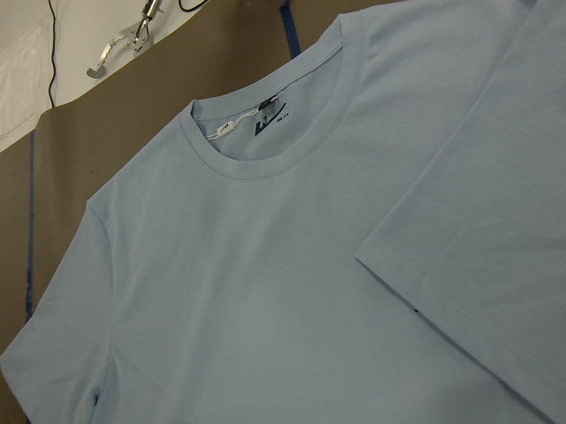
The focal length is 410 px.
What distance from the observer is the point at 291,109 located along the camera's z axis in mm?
350

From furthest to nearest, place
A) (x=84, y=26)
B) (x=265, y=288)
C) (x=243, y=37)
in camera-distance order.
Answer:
(x=84, y=26)
(x=243, y=37)
(x=265, y=288)

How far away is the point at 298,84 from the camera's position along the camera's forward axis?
0.352m

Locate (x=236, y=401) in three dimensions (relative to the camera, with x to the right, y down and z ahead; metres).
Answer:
(-0.037, 0.148, 0.317)

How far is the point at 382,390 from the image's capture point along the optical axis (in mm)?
265

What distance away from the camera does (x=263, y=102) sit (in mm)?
369

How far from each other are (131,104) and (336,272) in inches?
12.56

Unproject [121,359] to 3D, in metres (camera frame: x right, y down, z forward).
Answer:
(-0.155, 0.141, 0.389)

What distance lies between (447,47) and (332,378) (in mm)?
248

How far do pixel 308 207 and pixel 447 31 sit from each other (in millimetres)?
163

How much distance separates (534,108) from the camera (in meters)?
0.255

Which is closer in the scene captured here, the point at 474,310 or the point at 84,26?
the point at 474,310

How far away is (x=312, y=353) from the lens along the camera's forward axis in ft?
0.965

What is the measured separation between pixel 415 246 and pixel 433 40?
153 millimetres

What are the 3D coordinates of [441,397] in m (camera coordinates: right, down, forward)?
(0.095, 0.113, 0.247)

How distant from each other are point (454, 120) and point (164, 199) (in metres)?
0.273

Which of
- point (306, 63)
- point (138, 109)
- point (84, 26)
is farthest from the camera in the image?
point (84, 26)

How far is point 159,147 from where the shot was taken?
1.399 feet

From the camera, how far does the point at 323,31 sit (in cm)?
35.3

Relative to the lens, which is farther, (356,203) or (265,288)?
(265,288)

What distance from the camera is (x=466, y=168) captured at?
26.8cm

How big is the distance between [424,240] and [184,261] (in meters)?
0.213

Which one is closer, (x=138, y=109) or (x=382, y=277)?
(x=382, y=277)
